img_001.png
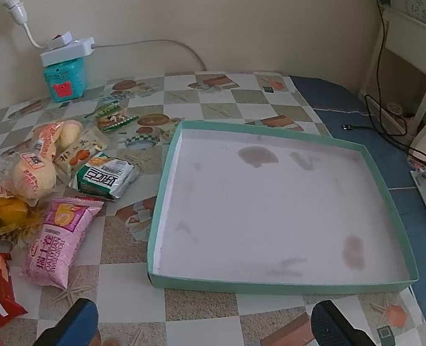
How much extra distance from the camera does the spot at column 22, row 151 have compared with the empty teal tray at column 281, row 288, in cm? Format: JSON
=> {"result_cm": 15.6}
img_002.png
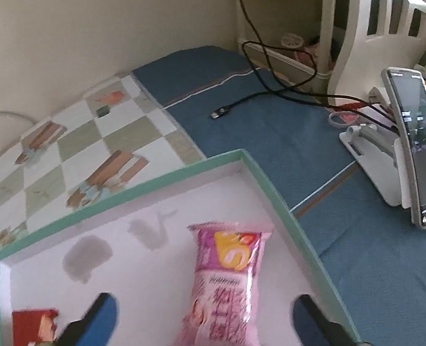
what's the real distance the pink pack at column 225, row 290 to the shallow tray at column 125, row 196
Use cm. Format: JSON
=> {"result_cm": 12.9}
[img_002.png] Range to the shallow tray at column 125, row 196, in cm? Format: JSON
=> {"result_cm": 22.6}
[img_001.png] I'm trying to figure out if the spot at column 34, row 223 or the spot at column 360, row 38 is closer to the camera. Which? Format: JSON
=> {"result": "spot at column 34, row 223"}
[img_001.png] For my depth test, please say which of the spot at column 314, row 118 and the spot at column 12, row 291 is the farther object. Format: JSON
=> {"result": "spot at column 314, row 118"}
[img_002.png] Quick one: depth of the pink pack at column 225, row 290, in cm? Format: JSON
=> {"result_cm": 15.0}
